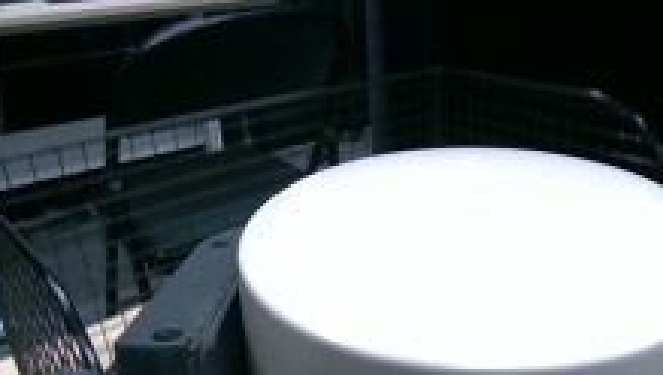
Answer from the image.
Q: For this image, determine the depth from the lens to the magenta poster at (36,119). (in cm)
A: No magenta poster in view.
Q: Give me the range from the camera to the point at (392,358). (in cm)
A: 6cm.
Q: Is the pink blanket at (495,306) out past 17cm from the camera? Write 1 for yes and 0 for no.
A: Not in view.
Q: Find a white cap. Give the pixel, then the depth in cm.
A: (479,285), 7cm
